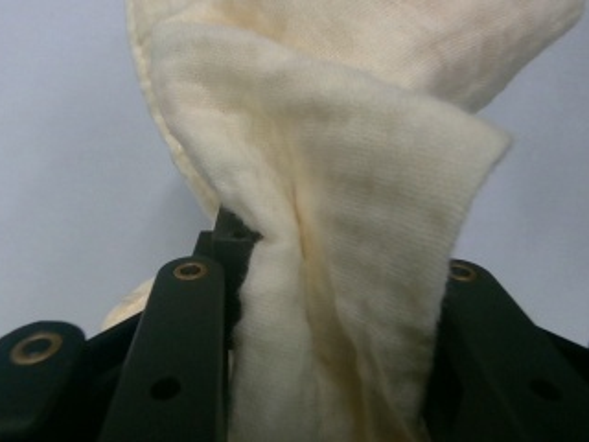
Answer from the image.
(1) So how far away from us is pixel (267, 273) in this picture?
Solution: 0.082 m
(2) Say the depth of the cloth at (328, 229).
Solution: 0.077 m
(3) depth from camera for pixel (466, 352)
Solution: 0.061 m
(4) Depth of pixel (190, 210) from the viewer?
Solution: 0.183 m
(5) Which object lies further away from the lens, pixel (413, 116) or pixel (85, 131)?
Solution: pixel (85, 131)
